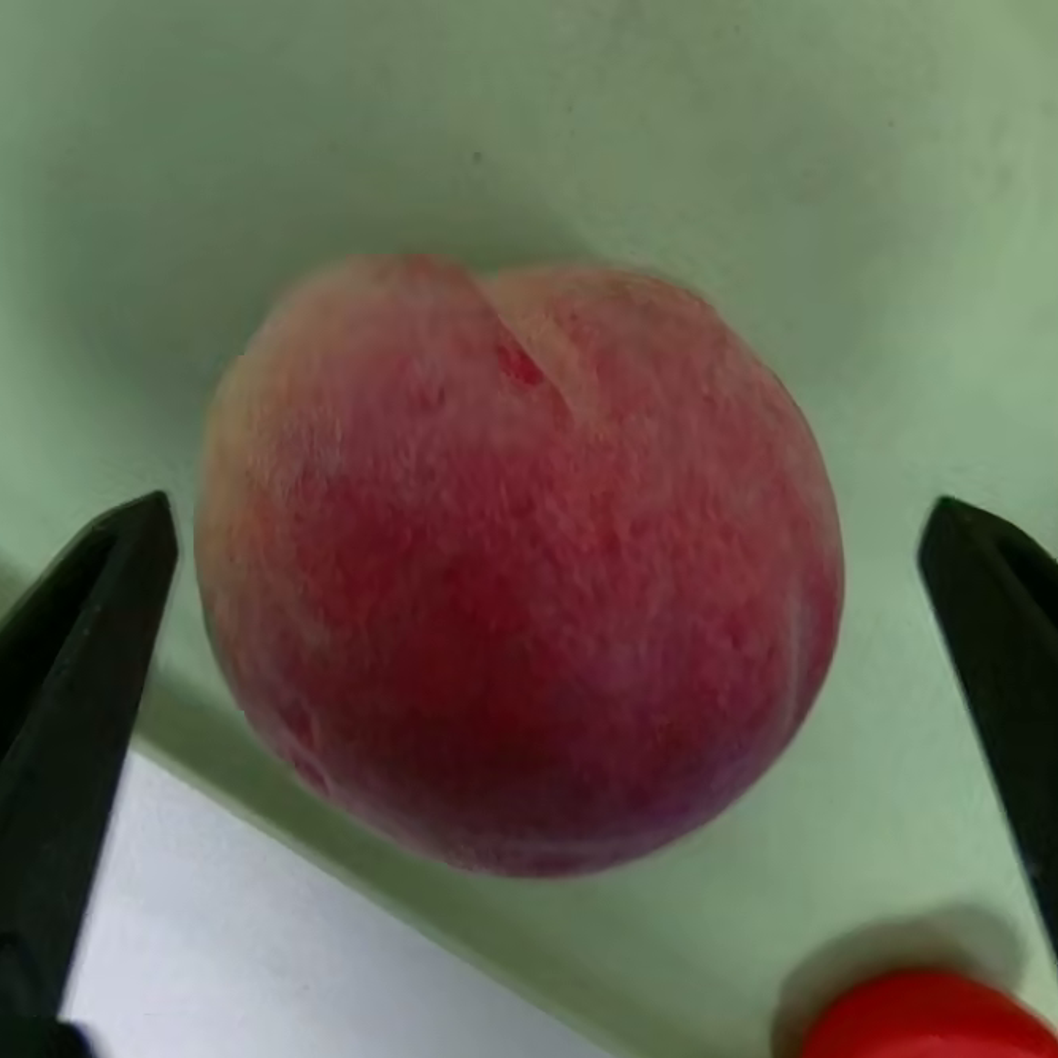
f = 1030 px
Check whether the width of the peach is under 14 cm.
Yes
At what distance from the camera does the peach appear? Use centimeters. Roughly is fine.
Approx. 8 cm
